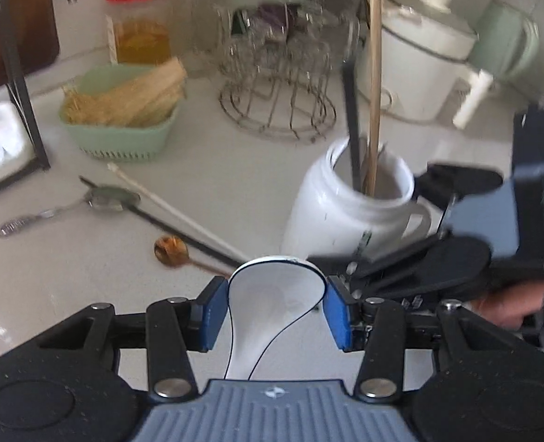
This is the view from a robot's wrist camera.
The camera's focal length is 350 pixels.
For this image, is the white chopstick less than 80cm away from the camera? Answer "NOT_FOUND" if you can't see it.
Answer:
Yep
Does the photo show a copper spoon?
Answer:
Yep
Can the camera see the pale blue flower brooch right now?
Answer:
Nope
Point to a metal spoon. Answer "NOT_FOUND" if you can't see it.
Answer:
<105, 197>
